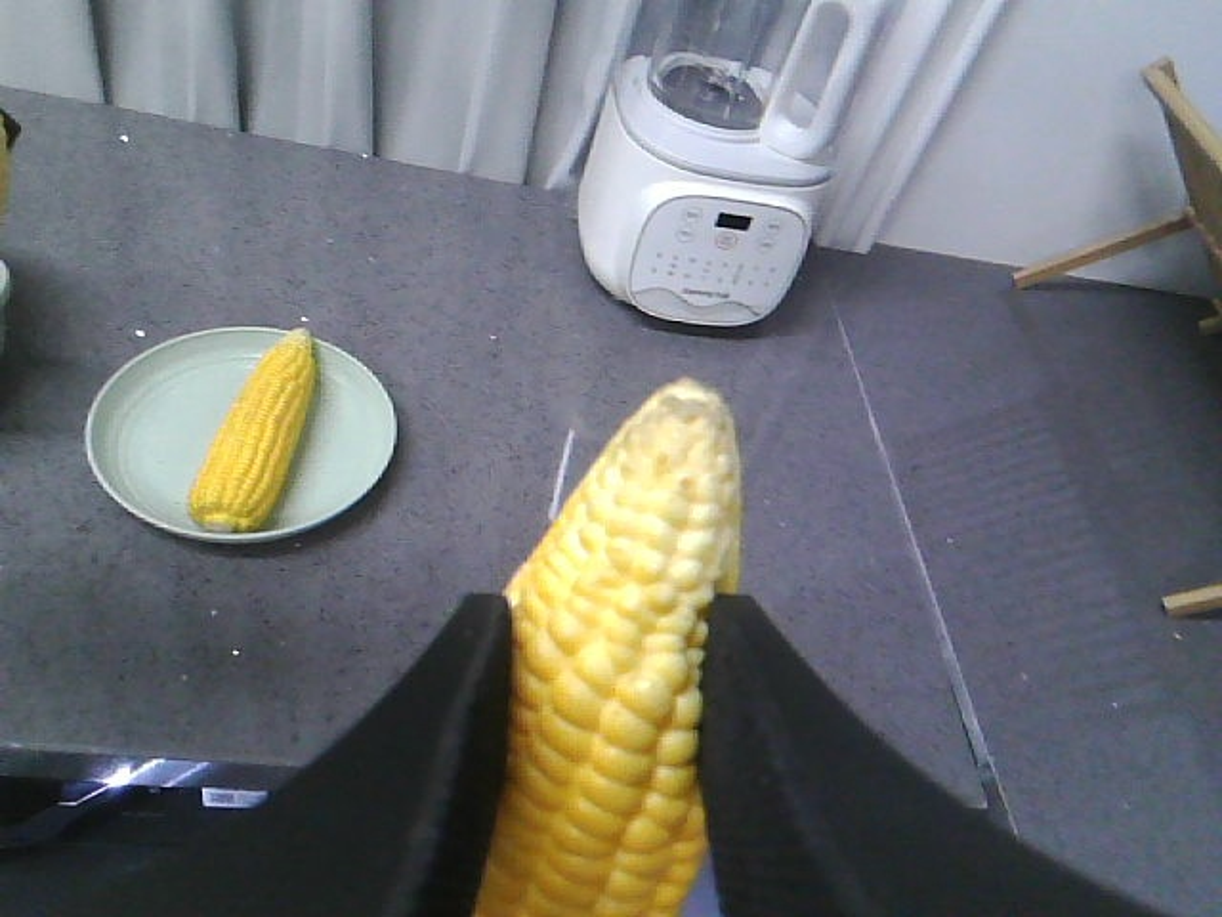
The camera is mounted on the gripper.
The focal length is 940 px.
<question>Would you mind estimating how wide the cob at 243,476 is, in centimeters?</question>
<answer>4.7</answer>
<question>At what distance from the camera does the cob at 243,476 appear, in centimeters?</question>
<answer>59.3</answer>
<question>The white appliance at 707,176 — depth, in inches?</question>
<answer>30.2</answer>
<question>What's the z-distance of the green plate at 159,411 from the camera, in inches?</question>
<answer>26.1</answer>
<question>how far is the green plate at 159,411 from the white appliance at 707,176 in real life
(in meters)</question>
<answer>0.449</answer>
